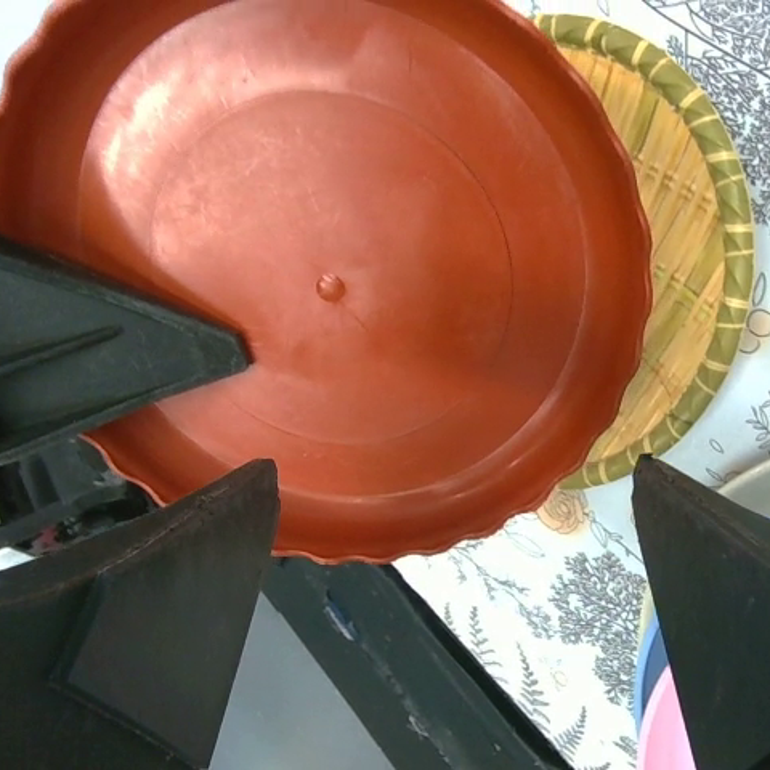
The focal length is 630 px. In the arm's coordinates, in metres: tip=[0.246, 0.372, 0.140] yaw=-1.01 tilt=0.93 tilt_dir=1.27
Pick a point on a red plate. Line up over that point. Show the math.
Red plate: at (384, 185)
Where the gripper would land: (568, 430)
Error right in the image ≈ -0.037 m
Error up in the image ≈ 0.068 m
Image right, in the arm's axes = (cos(yaw), sin(yaw)) = (cos(-1.01), sin(-1.01)) = (0.532, -0.847)
Image up, in the arm's axes = (-sin(yaw), cos(yaw)) = (0.847, 0.532)
Move = error right * image right + error up * image up = -0.037 * (0.532, -0.847) + 0.068 * (0.847, 0.532) = (0.038, 0.068) m
Goal = tip + move = (0.246, 0.372) + (0.038, 0.068) = (0.284, 0.440) m
Distance to move = sqrt(0.038^2 + 0.068^2) = 0.078 m
Already lined up (within 0.02 m)? 0.078 >= 0.02, so no
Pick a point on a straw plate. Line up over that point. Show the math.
Straw plate: at (672, 132)
Where the gripper would land: (568, 430)
Error right in the image ≈ 0.004 m
Error up in the image ≈ 0.089 m
Image right, in the arm's axes = (cos(yaw), sin(yaw)) = (cos(-1.01), sin(-1.01)) = (0.532, -0.847)
Image up, in the arm's axes = (-sin(yaw), cos(yaw)) = (0.847, 0.532)
Move = error right * image right + error up * image up = 0.004 * (0.532, -0.847) + 0.089 * (0.847, 0.532) = (0.078, 0.044) m
Goal = tip + move = (0.246, 0.372) + (0.078, 0.044) = (0.324, 0.416) m
Distance to move = sqrt(0.078^2 + 0.044^2) = 0.090 m
Already lined up (within 0.02 m)? 0.090 >= 0.02, so no
